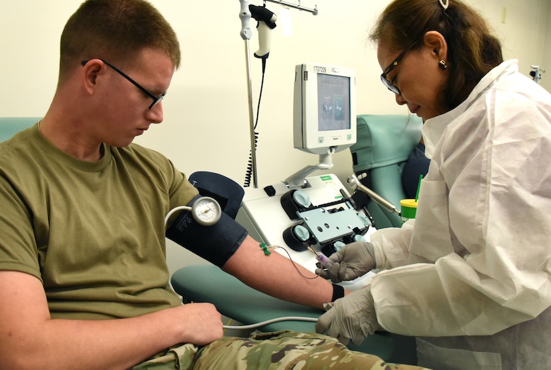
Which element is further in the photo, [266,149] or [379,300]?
[266,149]

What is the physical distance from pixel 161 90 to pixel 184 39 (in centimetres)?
95

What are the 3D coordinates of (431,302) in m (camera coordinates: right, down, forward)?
(0.38, 0.29, 0.96)

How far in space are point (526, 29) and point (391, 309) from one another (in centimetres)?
454

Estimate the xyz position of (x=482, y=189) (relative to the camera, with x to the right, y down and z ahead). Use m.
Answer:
(0.44, 0.01, 0.83)

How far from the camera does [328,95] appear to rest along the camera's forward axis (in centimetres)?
157

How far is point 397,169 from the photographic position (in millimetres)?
2283

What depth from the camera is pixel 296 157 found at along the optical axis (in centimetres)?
234

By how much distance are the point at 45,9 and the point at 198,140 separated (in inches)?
30.7

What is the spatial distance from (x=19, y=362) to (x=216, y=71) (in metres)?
1.52

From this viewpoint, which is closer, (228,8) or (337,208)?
(337,208)

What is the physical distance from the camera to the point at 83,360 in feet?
2.33

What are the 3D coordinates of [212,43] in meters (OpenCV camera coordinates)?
(-0.30, -0.68, 1.88)

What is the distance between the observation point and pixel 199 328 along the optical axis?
894 mm

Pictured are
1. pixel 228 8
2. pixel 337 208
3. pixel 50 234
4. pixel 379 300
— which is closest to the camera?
pixel 50 234

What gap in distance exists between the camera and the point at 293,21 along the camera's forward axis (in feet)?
7.28

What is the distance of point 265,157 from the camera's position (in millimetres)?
2199

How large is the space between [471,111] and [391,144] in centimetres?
131

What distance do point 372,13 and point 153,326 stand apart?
257 centimetres

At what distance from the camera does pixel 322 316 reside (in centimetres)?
103

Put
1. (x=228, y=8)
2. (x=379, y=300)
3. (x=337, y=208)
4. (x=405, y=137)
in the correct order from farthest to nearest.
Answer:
(x=405, y=137), (x=228, y=8), (x=337, y=208), (x=379, y=300)

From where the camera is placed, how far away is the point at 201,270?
4.38 ft
